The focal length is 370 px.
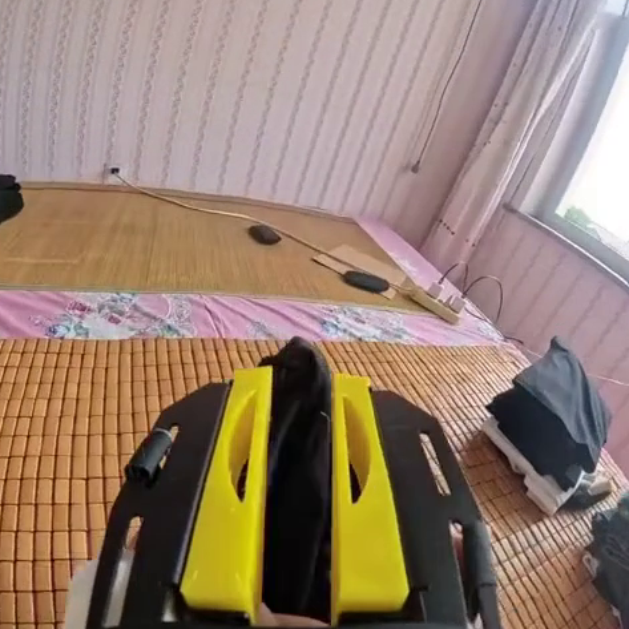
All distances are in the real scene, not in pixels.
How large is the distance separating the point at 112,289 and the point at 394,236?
5.260ft

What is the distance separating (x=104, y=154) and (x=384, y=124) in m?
1.505

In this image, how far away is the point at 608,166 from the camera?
173.2cm

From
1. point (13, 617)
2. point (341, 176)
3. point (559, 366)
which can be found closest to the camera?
point (13, 617)

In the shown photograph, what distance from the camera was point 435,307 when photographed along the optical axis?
1.406 m

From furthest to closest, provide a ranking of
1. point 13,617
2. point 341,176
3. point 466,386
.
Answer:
point 341,176 → point 466,386 → point 13,617

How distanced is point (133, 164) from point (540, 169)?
2.248 metres

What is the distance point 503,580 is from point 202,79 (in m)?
2.137

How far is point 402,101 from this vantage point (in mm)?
1948

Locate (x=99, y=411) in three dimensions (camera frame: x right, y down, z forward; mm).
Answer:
(-393, 166, 596)

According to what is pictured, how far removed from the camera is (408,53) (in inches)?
70.13

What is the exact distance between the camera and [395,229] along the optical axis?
245.1 cm

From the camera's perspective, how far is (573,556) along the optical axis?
586 mm

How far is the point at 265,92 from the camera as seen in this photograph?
68.10 inches

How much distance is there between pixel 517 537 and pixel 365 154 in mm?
2027

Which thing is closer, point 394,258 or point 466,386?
point 466,386

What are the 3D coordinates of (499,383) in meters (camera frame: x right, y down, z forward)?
(0.596, 0.207, 1.105)

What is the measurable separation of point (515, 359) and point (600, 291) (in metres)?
0.794

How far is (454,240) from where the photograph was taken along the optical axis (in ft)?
7.405

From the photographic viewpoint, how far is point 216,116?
172.3 centimetres

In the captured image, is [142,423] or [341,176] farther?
[341,176]

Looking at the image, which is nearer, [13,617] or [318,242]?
[13,617]

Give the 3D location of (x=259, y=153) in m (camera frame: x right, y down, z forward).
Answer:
(-0.283, -0.860, 1.904)
